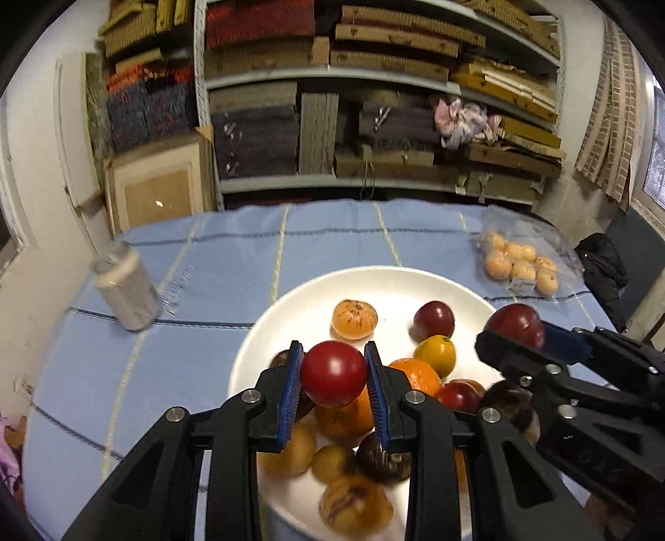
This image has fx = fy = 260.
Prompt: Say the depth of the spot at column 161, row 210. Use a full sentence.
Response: Measured from the camera, the spot at column 161, row 210 is 966 mm away.

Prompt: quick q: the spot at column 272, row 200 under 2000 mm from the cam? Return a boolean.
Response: True

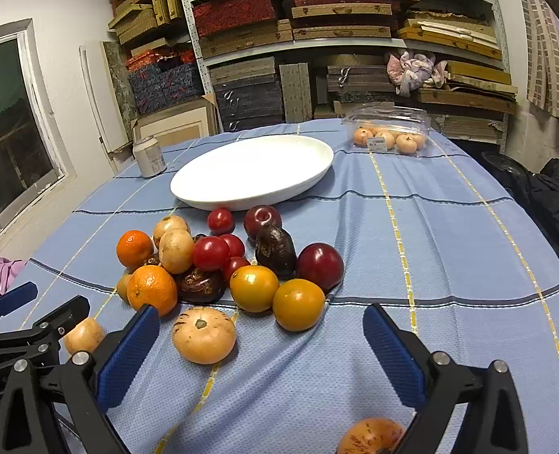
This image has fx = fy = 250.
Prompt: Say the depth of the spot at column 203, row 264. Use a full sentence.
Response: Measured from the camera, the spot at column 203, row 264 is 201 mm away.

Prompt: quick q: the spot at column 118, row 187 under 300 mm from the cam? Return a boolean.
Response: False

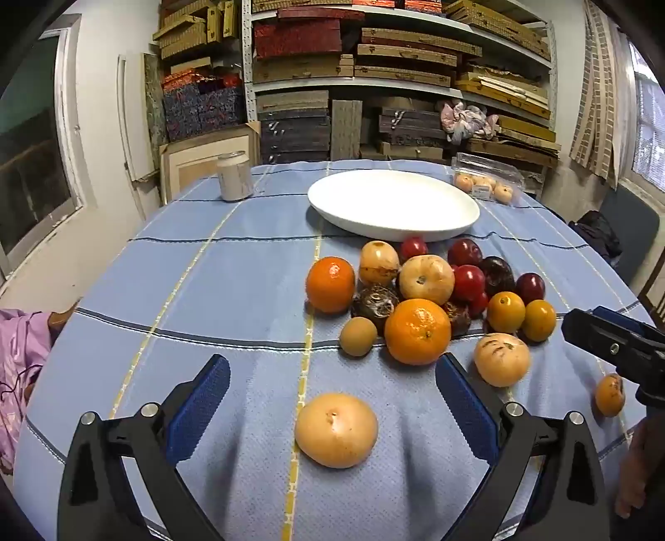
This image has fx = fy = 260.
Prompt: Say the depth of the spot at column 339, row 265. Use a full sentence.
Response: Measured from the camera, the spot at column 339, row 265 is 207 mm away.

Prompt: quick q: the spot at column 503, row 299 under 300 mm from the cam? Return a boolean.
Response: True

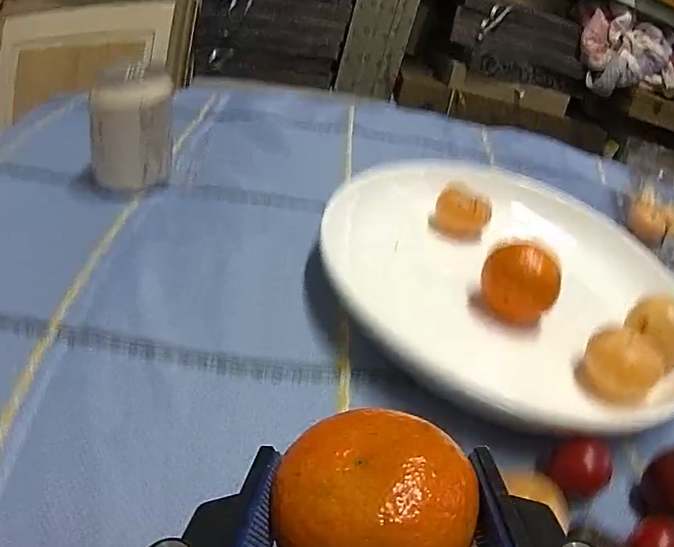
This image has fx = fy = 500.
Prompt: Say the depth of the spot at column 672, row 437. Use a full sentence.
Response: Measured from the camera, the spot at column 672, row 437 is 233 mm away.

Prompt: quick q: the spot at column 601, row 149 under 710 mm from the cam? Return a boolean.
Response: False

